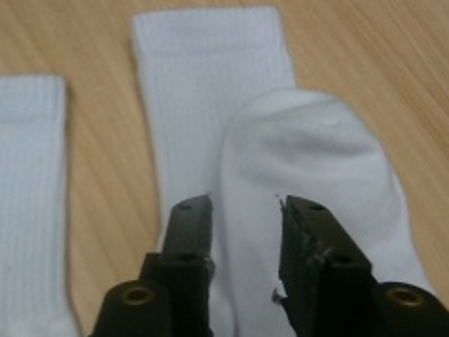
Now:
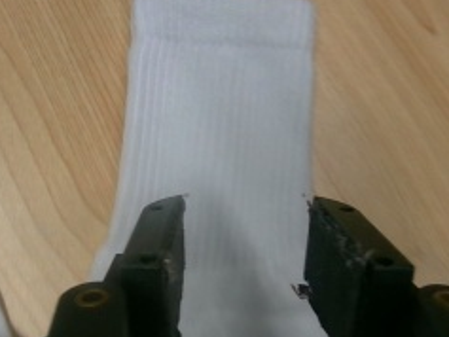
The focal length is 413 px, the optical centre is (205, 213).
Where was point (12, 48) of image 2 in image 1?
[103, 133]
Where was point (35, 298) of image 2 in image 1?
out of view
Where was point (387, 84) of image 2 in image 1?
[429, 172]
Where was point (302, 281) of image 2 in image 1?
out of view
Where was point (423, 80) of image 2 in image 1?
out of view
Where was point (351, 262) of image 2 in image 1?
on the gripper
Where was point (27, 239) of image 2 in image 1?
hidden
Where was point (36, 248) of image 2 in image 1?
hidden
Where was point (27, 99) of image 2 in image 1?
[117, 180]
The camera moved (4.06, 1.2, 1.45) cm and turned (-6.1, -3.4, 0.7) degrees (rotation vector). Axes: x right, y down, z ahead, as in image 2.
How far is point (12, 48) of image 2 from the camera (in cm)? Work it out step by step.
Match in image 1: (103, 133)
Lens distortion: small
With the camera's turn undone = (103, 133) rotated by (6.1, 3.4, -0.7) degrees = (125, 89)
Disparity in x = 125 - 12 = 113 px
Pixels from centre = 125 - 205 = -80 px
Depth = (focal length * move right - pixels from centre * move ahead) / disparity = (413 * 4.06 - (-80) * 1.45) / 113 = (1676.78 - (-116)) / 113 = 1792.78 / 113 = 15.9 cm
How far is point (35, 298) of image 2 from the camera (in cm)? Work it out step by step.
Match in image 1: out of view, so can't triangulate
Depth by eye ~ 14.2 cm
